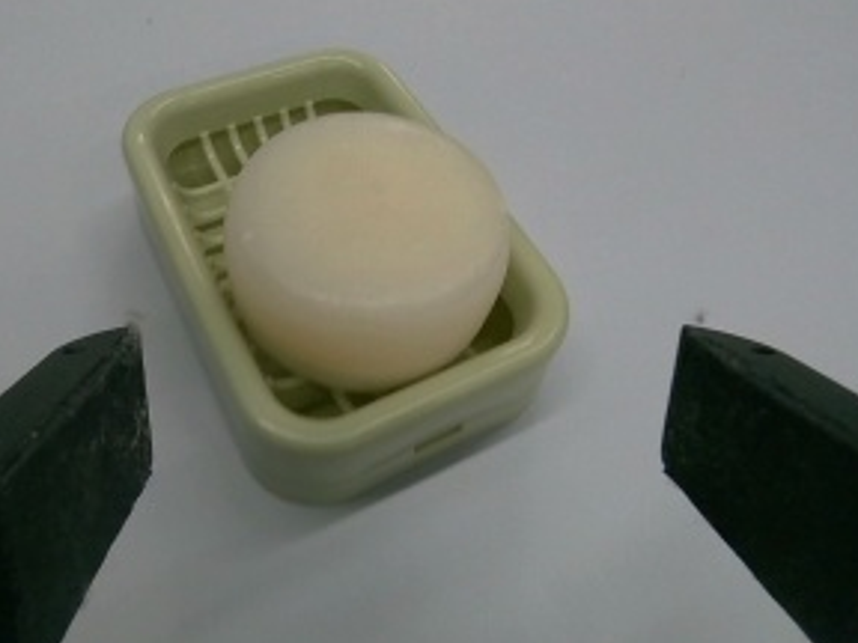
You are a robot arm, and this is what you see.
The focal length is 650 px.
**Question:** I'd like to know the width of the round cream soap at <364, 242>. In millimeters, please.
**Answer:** Approximately 67 millimeters

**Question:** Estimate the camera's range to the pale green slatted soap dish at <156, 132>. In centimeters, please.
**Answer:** Approximately 18.3 centimeters

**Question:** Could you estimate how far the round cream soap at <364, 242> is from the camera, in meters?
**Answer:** Approximately 0.143 meters

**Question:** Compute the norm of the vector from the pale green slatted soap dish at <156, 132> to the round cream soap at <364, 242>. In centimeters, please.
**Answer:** Approximately 7.9 centimeters

